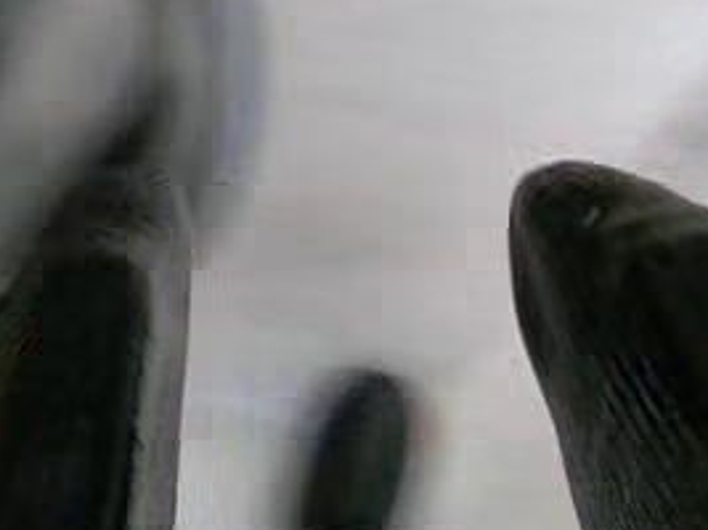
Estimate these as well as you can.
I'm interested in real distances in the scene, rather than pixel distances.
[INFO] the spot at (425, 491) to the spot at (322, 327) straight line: 11cm.
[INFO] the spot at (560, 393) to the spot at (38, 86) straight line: 43cm.
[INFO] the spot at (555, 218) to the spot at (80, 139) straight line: 45cm.
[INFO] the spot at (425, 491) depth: 67cm.
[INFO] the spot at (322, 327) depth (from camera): 67cm.
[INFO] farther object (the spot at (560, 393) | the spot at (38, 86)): The spot at (38, 86).
